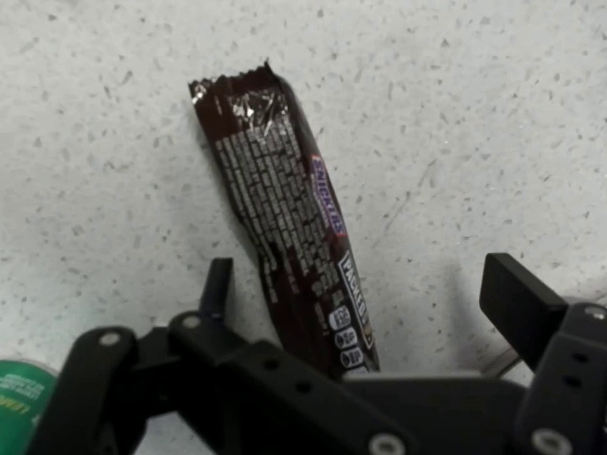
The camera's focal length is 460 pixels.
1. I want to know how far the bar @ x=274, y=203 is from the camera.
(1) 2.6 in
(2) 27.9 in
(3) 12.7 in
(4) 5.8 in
4
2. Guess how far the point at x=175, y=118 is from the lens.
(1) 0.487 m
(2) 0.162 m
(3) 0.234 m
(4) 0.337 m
2
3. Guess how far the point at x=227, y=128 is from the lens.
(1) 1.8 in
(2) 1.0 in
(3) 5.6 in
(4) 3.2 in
3
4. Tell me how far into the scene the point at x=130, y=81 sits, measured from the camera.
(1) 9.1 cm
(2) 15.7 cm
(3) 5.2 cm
2
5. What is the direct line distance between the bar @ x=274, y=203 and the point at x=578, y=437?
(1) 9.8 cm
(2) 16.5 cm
1
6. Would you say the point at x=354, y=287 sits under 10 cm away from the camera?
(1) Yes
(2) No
2
